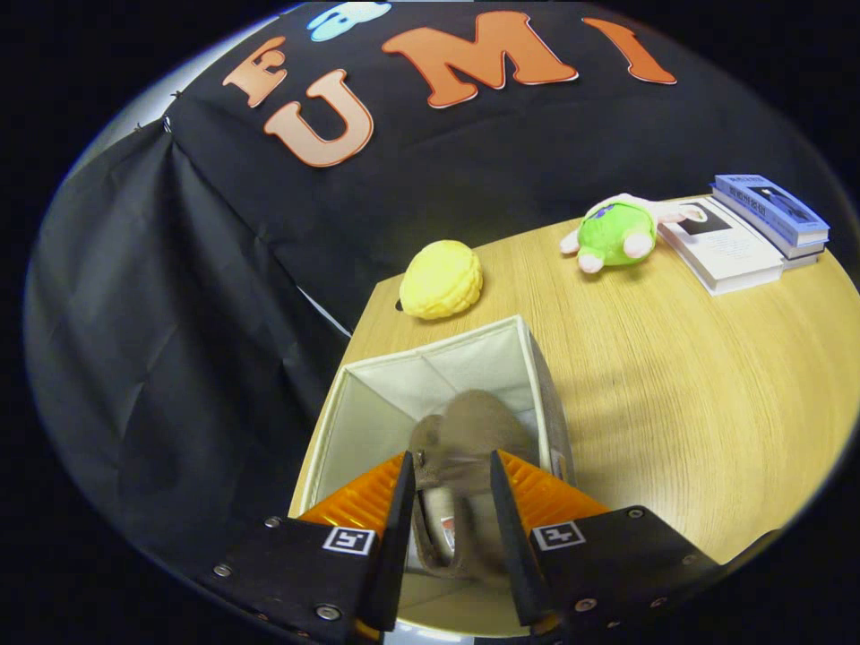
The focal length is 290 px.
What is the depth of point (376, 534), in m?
0.069
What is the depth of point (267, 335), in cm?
78.0
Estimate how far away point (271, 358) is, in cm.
77.7
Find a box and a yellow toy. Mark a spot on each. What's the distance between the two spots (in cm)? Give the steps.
Box: pixel (441, 394), depth: about 29.8 cm
Yellow toy: pixel (441, 279), depth: about 48.6 cm
Offset across the image: about 17.6 cm
Depth offset = 48.6 - 29.8 = 18.8 cm
Distance = sqrt(offset across the image^2 + depth offset^2) = sqrt(17.6^2 + 18.8^2) = 25.8 cm
